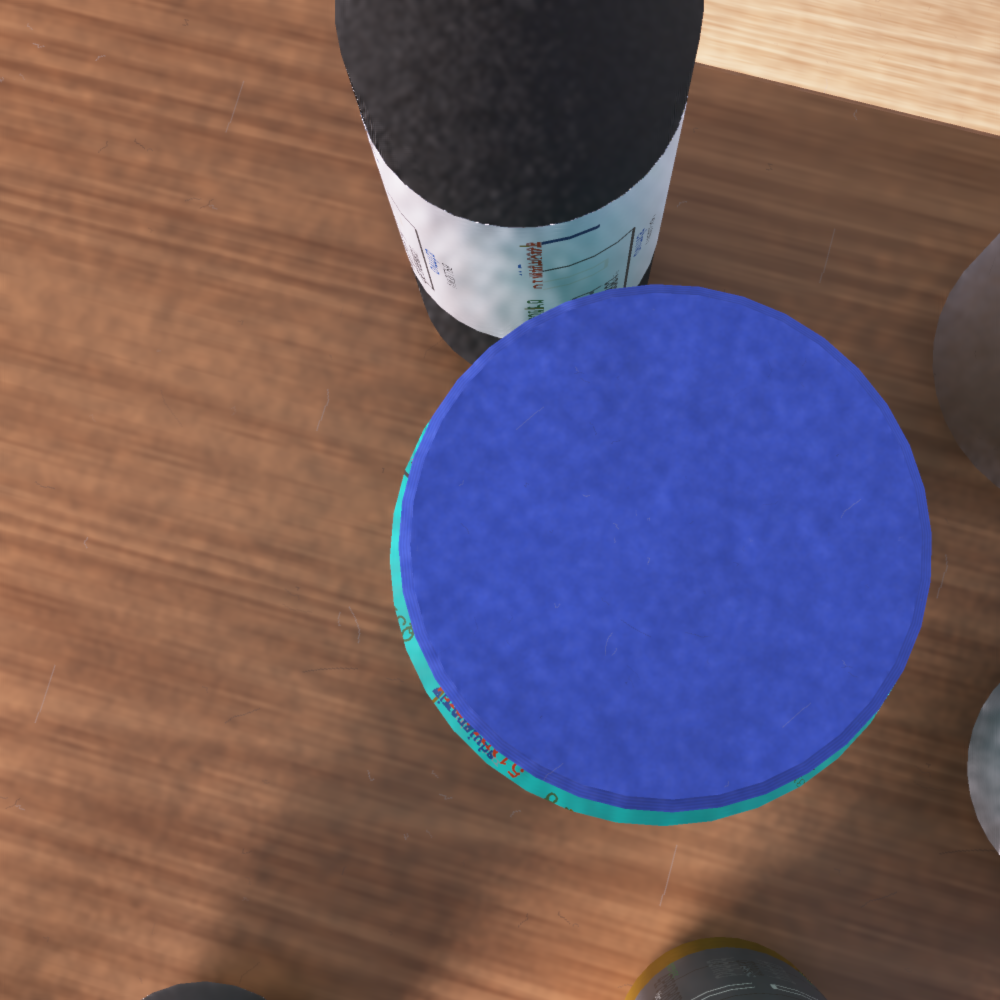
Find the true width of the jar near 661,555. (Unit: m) About 0.080 m, judging by the image.
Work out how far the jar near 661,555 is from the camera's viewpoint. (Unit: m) About 0.205 m from the camera.
